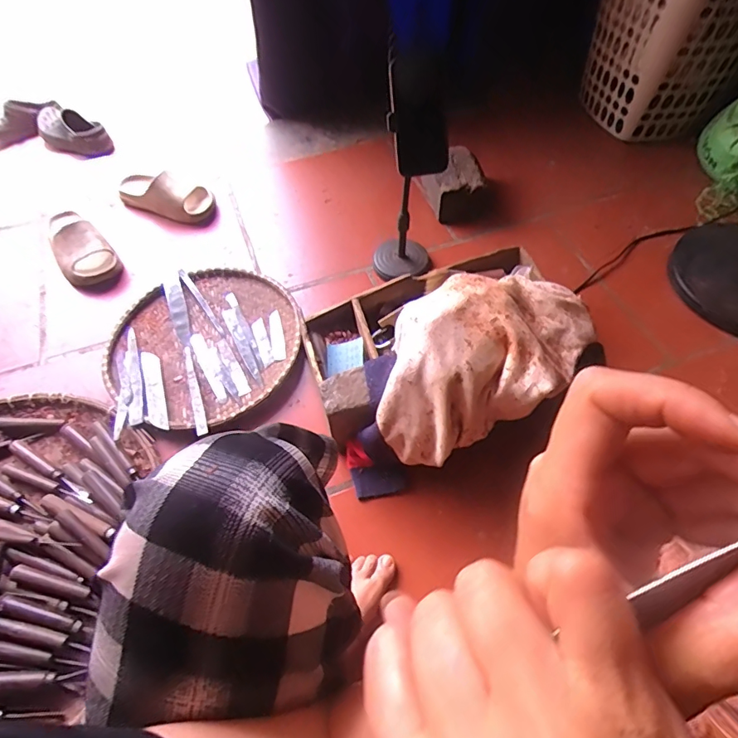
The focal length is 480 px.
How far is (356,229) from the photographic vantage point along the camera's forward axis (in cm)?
102.7

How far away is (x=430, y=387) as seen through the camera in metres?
0.58

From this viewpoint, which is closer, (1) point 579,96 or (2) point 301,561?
(2) point 301,561

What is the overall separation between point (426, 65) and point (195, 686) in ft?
4.87

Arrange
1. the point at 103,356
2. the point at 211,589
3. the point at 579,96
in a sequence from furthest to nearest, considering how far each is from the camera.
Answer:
1. the point at 579,96
2. the point at 103,356
3. the point at 211,589

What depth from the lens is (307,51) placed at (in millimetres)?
1076

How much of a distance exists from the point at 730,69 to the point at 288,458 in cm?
124.7

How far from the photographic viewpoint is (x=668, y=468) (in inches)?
5.69

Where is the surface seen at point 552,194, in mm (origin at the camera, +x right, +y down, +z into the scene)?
(407, -387, 1056)

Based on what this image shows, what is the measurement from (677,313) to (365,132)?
777 millimetres

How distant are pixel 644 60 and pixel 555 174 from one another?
0.849ft

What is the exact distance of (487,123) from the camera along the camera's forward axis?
1.17m

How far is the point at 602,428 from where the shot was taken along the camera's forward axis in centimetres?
13.9

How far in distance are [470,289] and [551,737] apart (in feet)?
1.86

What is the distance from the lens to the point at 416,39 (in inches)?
49.38

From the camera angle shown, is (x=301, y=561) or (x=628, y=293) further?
(x=628, y=293)

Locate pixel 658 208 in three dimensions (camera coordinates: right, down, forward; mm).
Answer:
(609, -337, 1000)

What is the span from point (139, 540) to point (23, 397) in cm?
65.2

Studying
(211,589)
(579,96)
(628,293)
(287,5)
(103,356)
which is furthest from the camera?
(579,96)

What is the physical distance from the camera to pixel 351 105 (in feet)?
3.68

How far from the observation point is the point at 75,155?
3.804 ft

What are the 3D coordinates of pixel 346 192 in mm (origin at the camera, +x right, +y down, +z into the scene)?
(-50, -387, 1046)
